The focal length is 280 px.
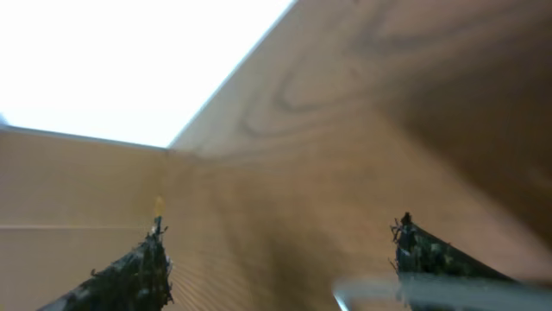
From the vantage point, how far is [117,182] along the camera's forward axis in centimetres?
73.3

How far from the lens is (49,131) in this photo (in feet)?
2.23

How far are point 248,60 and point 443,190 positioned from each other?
0.30 meters

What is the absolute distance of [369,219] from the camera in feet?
0.56

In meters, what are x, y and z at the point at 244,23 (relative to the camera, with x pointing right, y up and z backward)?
(-0.034, 0.153, -0.328)

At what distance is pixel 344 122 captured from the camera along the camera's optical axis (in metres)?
0.20

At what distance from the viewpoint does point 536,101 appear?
11.0 cm

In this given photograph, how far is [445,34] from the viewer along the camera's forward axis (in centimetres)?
14.6

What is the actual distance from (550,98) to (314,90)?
153 millimetres

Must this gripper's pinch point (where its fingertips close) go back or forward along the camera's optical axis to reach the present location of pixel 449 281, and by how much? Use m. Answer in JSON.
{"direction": "back", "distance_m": 0.029}

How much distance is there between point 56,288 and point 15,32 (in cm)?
55.6

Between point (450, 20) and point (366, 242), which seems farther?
point (366, 242)

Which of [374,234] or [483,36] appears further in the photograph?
[374,234]

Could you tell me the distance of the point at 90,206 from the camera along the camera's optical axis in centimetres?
69.1

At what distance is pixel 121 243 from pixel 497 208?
78.9cm

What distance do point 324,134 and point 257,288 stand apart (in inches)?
6.50

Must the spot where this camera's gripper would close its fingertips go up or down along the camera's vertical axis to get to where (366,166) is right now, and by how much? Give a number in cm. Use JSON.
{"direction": "up", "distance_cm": 2.7}

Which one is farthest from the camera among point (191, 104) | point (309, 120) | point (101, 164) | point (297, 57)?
point (101, 164)

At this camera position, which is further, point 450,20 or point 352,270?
point 352,270

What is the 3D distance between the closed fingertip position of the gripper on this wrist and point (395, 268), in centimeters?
3.9

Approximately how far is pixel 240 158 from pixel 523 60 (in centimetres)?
27.7

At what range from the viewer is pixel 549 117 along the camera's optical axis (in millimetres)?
106

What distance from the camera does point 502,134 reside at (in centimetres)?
11.8

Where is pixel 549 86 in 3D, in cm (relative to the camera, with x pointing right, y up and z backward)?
(10.7, 2.6, -10.7)

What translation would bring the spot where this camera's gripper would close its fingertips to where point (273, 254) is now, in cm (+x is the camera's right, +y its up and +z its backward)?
(0.1, -5.6, -16.0)

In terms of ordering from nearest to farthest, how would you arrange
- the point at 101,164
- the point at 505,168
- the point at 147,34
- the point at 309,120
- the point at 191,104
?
the point at 505,168 < the point at 309,120 < the point at 147,34 < the point at 191,104 < the point at 101,164

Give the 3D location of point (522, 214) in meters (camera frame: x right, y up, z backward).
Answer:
(0.098, -0.024, -0.109)
